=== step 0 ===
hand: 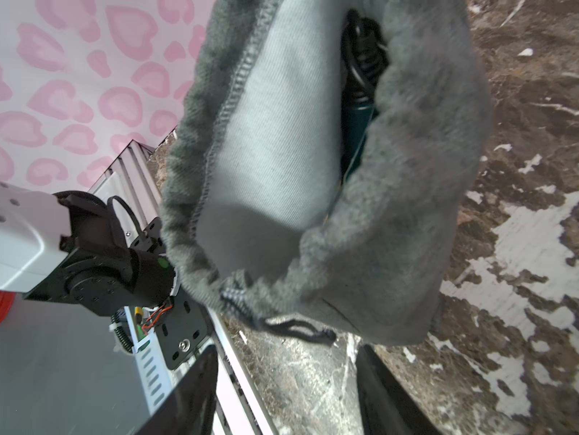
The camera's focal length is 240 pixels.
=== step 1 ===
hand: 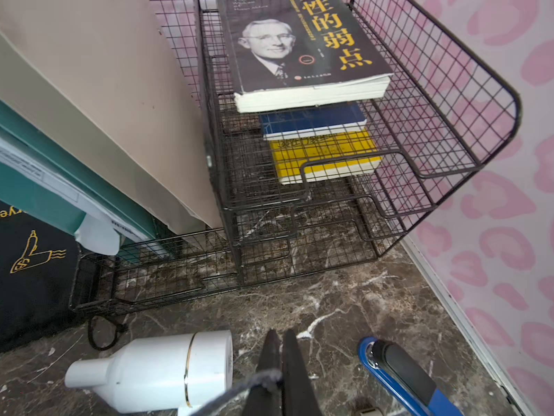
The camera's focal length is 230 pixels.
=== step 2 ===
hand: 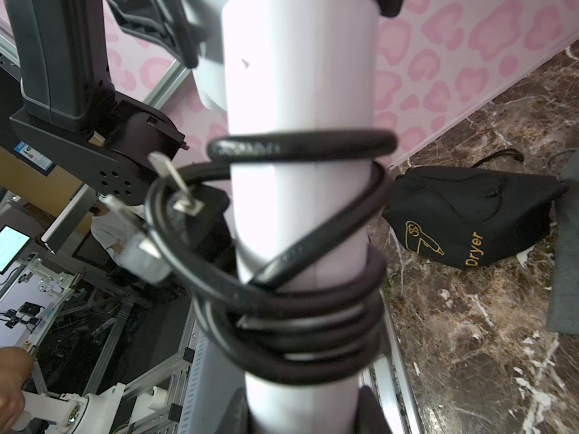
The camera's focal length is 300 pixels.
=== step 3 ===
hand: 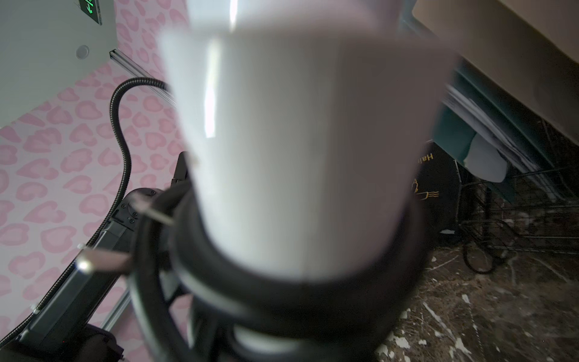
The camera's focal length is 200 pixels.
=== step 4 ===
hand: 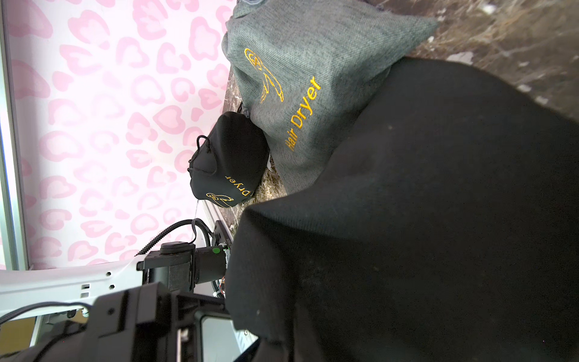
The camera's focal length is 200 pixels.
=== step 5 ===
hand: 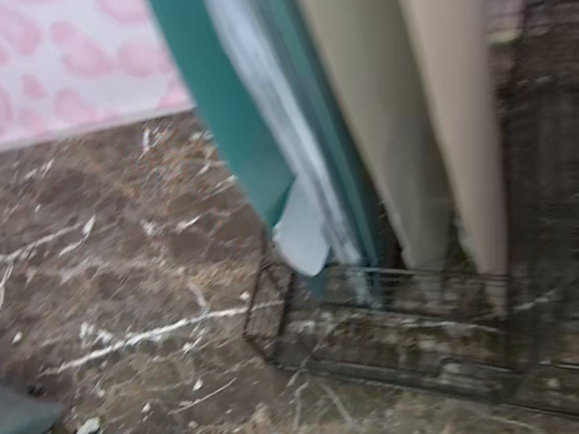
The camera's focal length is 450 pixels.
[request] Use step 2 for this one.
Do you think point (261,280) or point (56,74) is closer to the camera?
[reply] Point (261,280)
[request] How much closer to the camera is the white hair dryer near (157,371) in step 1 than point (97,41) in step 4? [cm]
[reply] 19.3 cm
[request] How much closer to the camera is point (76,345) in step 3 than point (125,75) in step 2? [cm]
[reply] 28.1 cm
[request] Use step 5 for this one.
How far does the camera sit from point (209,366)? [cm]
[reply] Approx. 39.8 cm
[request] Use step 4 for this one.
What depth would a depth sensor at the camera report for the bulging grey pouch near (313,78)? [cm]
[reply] Approx. 15.6 cm
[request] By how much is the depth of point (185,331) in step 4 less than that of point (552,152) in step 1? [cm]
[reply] 11.7 cm
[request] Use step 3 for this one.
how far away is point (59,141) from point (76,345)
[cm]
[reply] Approx. 63.5 cm
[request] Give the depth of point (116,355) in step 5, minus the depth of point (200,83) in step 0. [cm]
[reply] 33.3 cm
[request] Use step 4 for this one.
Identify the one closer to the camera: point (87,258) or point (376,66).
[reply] Point (376,66)
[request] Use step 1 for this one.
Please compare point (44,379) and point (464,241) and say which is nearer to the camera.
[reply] Point (44,379)
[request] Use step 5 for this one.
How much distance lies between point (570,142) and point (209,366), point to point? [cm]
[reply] Approx. 38.3 cm
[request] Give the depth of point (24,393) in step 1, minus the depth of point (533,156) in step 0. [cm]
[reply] 6.0 cm
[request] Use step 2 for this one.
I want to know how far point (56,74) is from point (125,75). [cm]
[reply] Approx. 38.1 cm
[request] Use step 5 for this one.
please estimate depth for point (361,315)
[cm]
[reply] Approx. 39.1 cm
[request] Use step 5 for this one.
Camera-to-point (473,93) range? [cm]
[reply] Approx. 25.0 cm
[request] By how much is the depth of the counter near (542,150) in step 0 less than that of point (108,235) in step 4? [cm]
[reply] 37.1 cm
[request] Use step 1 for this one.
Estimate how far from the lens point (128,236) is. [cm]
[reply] Approx. 27.7 cm
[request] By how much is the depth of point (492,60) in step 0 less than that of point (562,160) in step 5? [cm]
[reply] 17.2 cm
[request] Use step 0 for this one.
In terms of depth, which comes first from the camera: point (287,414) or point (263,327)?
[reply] Point (263,327)
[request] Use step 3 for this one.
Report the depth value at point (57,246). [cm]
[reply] Approx. 58.3 cm
